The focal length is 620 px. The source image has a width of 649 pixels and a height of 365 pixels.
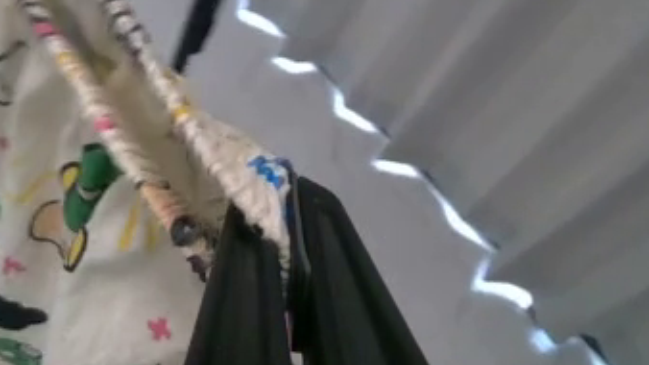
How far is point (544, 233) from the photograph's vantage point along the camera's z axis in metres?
1.478

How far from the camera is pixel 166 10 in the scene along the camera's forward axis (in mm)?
1676

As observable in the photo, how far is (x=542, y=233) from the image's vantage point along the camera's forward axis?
4.847 feet

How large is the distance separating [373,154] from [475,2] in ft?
1.473

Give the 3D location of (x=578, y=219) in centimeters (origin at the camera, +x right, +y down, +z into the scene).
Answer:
(53.3, 8.2, 141.4)

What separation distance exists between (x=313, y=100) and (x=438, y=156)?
0.357 meters

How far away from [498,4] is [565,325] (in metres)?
0.740

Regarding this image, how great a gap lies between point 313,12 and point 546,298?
2.985 ft

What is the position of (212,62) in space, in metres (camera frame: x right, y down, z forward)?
(-0.298, -0.316, 1.629)

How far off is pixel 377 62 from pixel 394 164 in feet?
0.873

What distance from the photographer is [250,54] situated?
1.712 meters

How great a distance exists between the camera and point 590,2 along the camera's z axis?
127.9 centimetres

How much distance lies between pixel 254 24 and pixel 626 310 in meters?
1.176

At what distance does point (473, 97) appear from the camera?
1519 millimetres

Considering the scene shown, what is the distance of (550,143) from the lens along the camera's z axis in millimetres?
1441

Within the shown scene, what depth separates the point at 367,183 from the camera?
5.281 ft

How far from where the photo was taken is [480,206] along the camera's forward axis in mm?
1622

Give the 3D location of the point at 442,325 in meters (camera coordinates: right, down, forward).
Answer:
(0.260, 0.323, 1.439)
